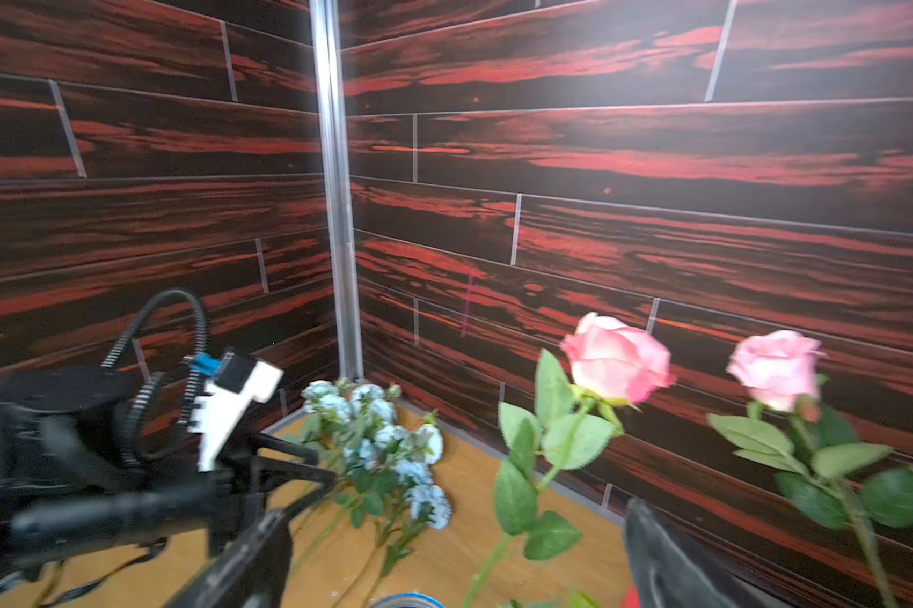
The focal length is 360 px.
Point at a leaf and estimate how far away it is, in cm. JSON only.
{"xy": [553, 537], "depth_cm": 25.2}
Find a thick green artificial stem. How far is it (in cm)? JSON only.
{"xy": [854, 508], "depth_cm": 29.1}
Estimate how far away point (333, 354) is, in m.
0.993
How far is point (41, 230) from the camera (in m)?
0.498
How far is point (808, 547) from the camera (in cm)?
48.8
